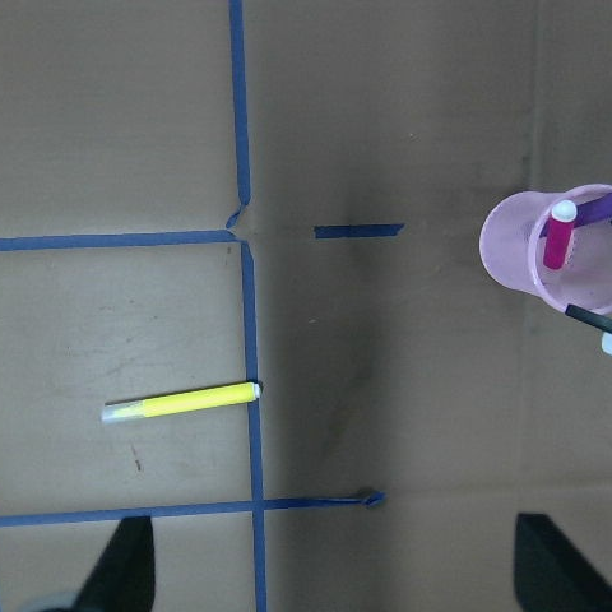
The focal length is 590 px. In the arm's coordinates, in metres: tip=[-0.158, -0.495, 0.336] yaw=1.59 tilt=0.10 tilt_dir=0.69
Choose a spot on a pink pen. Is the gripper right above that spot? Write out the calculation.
Pink pen: pixel (564, 211)
Where the gripper would land: (281, 304)
Error right in the image ≈ 0.179 m
Error up in the image ≈ 0.078 m
Image right, in the arm's axes = (cos(yaw), sin(yaw)) = (cos(1.59), sin(1.59)) = (-0.019, 1.000)
Image up, in the arm's axes = (-sin(yaw), cos(yaw)) = (-1.000, -0.019)
Move = error right × image right + error up × image up = 0.179 × (-0.019, 1.000) + 0.078 × (-1.000, -0.019) = (-0.081, 0.178) m
Target = tip + move = (-0.158, -0.495) + (-0.081, 0.178) = (-0.239, -0.317) m
Distance to move = √((-0.081)² + 0.178²) = 0.196 m
Lined up (within 0.02 m)? 0.196 ≥ 0.02, so no
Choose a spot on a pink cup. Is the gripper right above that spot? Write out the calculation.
Pink cup: pixel (610, 264)
Where the gripper would land: (281, 304)
Error right in the image ≈ 0.244 m
Error up in the image ≈ 0.036 m
Image right, in the arm's axes = (cos(yaw), sin(yaw)) = (cos(1.59), sin(1.59)) = (-0.019, 1.000)
Image up, in the arm's axes = (-sin(yaw), cos(yaw)) = (-1.000, -0.019)
Move = error right × image right + error up × image up = 0.244 × (-0.019, 1.000) + 0.036 × (-1.000, -0.019) = (-0.041, 0.243) m
Target = tip + move = (-0.158, -0.495) + (-0.041, 0.243) = (-0.199, -0.252) m
Distance to move = √((-0.041)² + 0.243²) = 0.246 m
Lined up (within 0.02 m)? 0.246 ≥ 0.02, so no
